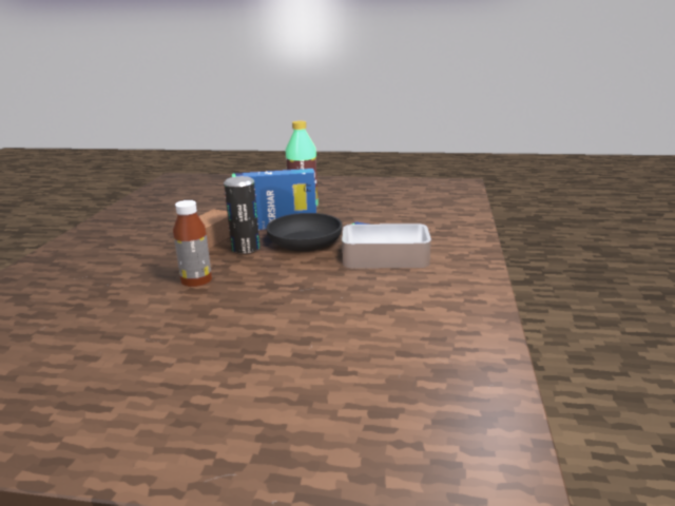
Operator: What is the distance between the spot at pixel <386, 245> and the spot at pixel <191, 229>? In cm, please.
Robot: 31.5 cm
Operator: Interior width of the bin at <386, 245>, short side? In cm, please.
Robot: 8.0 cm
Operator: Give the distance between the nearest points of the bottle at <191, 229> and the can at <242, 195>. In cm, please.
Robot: 8.6 cm
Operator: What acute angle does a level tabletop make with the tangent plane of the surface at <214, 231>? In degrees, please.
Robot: 89 degrees
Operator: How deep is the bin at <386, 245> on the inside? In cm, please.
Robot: 3.9 cm
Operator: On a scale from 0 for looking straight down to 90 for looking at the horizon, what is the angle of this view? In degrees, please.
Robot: 67 degrees
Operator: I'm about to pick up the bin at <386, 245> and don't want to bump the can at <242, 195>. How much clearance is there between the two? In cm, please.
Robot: 15.5 cm
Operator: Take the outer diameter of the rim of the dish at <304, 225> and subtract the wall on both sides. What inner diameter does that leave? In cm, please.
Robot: 13.4 cm
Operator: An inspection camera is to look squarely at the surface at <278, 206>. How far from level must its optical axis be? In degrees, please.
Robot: 0 degrees
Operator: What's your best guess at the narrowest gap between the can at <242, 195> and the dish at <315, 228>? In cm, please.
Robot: 1.6 cm
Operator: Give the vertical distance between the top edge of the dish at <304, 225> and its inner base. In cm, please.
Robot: 3.1 cm
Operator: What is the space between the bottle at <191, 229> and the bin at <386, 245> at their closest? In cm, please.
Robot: 22.1 cm
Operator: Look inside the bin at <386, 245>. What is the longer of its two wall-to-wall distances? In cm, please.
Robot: 13.8 cm
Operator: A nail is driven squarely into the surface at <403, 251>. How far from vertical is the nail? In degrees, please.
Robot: 90 degrees
